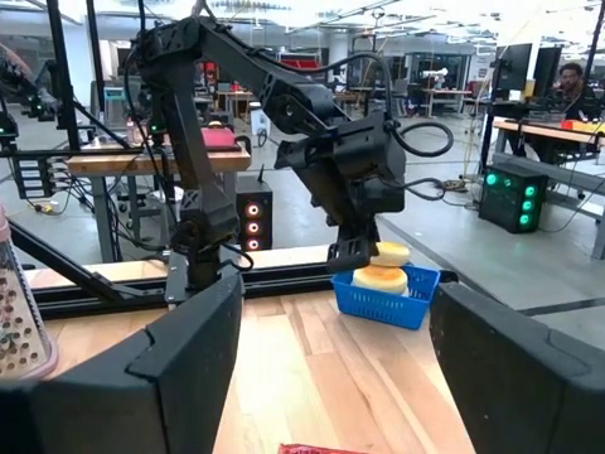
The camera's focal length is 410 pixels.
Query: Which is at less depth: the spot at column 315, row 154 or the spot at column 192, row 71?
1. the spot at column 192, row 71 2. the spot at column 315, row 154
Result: 2
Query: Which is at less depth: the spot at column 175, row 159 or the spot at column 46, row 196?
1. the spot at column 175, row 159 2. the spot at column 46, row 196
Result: 1
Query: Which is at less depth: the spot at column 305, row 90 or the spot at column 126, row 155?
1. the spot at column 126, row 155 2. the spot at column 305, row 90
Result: 2
